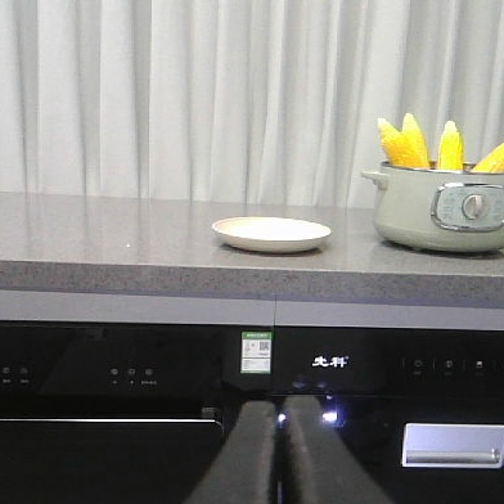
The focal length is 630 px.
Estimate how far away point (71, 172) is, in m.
1.461
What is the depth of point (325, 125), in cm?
144.2
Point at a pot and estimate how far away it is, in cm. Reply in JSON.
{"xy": [464, 211], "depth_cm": 97.8}
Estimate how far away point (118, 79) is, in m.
1.407
